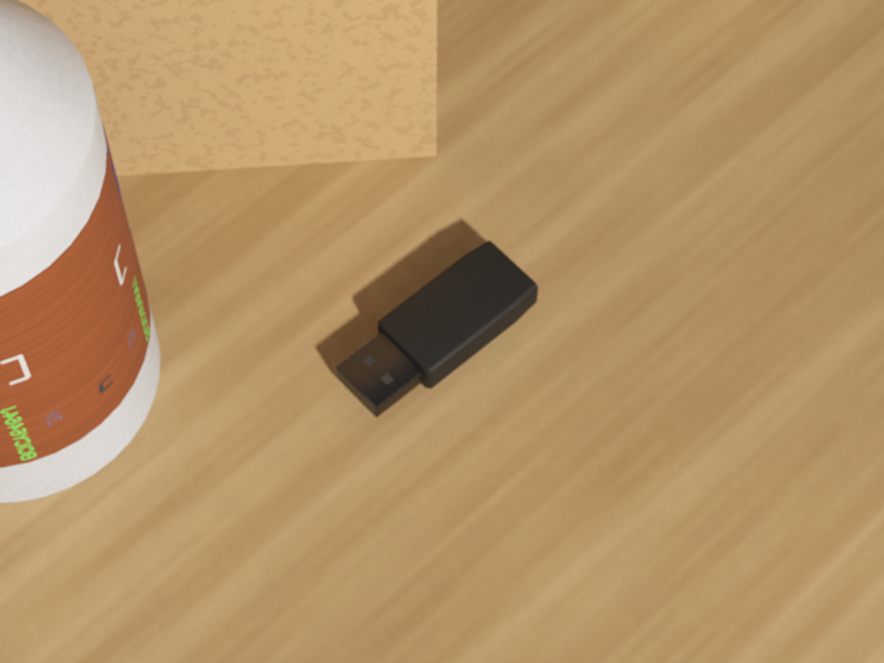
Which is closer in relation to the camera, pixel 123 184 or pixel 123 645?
pixel 123 645

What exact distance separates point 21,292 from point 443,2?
0.494 ft

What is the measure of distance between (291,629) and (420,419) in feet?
0.16

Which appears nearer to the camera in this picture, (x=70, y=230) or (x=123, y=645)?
(x=70, y=230)

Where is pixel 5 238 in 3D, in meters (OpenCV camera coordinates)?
(-0.066, -0.014, 0.285)

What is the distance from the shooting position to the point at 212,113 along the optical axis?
375 mm

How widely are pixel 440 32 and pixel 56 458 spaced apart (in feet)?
0.43

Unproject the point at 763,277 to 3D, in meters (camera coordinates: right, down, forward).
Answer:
(0.065, -0.011, 0.379)

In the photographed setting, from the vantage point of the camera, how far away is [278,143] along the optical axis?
0.39 meters

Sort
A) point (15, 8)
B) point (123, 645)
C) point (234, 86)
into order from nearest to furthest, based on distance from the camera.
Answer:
point (15, 8) → point (123, 645) → point (234, 86)

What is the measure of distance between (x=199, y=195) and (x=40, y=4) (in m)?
0.06

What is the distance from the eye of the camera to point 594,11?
413 millimetres

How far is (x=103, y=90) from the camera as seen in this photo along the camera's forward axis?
36.5cm

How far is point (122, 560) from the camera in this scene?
1.142ft

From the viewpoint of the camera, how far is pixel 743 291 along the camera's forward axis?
14.87 inches

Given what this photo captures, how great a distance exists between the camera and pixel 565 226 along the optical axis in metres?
0.39

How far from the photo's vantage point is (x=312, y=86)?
1.213 feet

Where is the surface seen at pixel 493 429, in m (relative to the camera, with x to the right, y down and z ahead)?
(0.010, 0.019, 0.362)

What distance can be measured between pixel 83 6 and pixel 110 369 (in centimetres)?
6.7

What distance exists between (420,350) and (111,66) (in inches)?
3.17

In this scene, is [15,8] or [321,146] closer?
[15,8]

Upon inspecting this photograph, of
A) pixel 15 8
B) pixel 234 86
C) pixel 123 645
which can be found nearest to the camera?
pixel 15 8

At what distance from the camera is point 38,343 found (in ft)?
1.02
